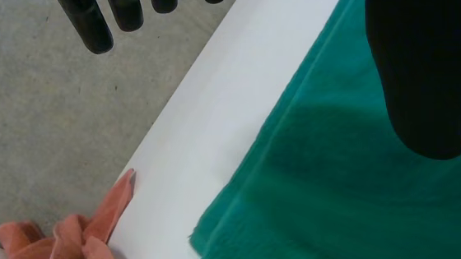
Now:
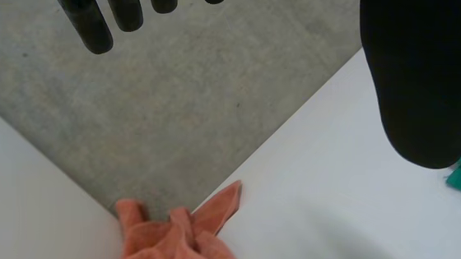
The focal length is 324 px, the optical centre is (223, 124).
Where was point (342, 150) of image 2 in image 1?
[217, 111]
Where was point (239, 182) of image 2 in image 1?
[131, 170]
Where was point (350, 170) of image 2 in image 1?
[223, 131]
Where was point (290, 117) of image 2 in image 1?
[176, 89]
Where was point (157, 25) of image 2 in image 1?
out of view
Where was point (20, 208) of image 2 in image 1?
out of view
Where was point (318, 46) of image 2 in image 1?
[189, 8]
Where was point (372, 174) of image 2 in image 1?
[242, 130]
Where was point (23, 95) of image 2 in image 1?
out of view
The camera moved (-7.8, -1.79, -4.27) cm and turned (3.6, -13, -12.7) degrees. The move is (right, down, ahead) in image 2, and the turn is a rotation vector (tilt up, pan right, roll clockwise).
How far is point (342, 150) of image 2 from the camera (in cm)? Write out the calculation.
In image 1: (217, 111)
Lens distortion: small
With the camera's turn undone = (217, 111) rotated by (-3.6, 13, 12.7) degrees = (292, 138)
Parallax in x = 292 - 342 = -50 px
Pixels from centre = 292 - 223 = 69 px
Depth = (focal length × move right - pixels from centre × move ahead) / parallax = (324 × (-7.8) - 69 × (-4.27)) / (-50) = (-2527.2 - (-294.63)) / (-50) = -2232.57 / (-50) = 44.7 cm
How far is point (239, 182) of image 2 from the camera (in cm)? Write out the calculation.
In image 1: (131, 170)
Lens distortion: small
With the camera's turn undone = (131, 170) rotated by (-3.6, 13, 12.7) degrees = (196, 176)
Parallax in x = 196 - 239 = -43 px
Pixels from centre = 196 - 223 = -27 px
Depth = (focal length × move right - pixels from centre × move ahead) / parallax = (324 × (-7.8) - (-27) × (-4.27)) / (-43) = (-2527.2 - 115.29) / (-43) = -2642.49 / (-43) = 61.5 cm
